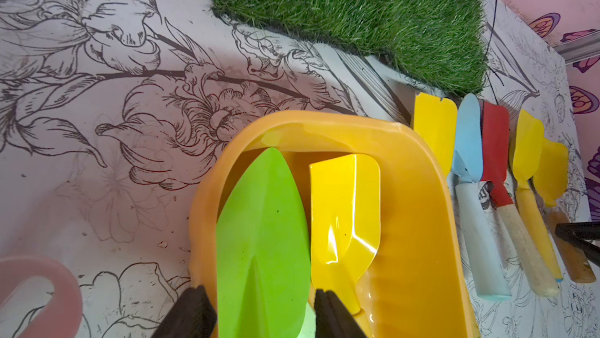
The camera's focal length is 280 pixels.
Q: What up/down adjustment of the end effector, in its own frame, centers it on the green plastic shovel, in mm?
A: 5 up
Q: Quick sanity check: is the shallow yellow plastic storage box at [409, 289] closer than 270 mm to the end effector tips?
A: Yes
Q: How far in front of the end effector tip, along its axis, is the green plastic shovel, in mm? Leave out the unit.
A: 33
